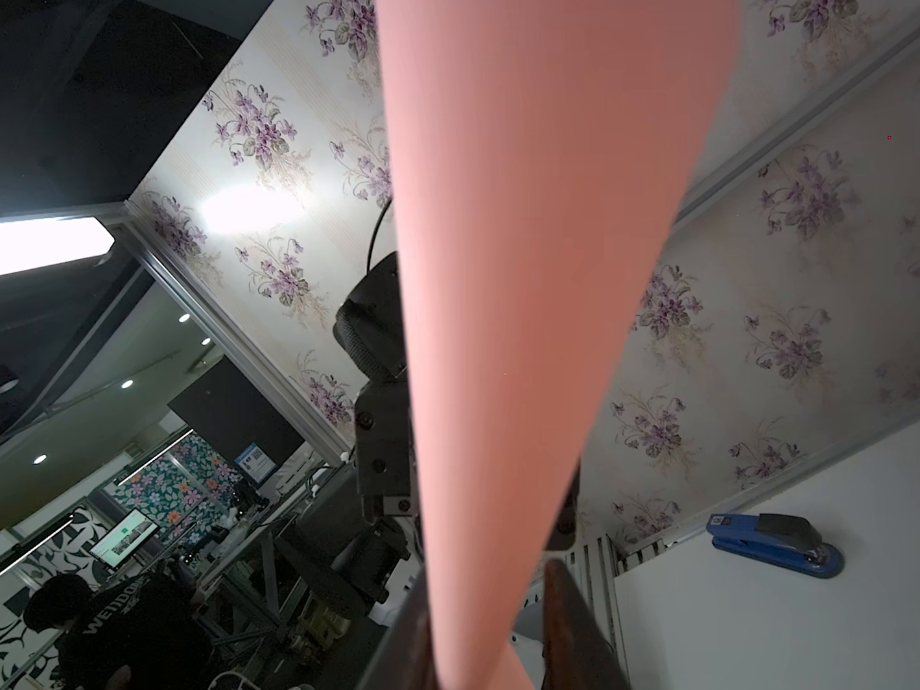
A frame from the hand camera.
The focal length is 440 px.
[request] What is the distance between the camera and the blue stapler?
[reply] That's 0.528 metres.
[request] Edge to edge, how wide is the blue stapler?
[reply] 0.065 metres or so.
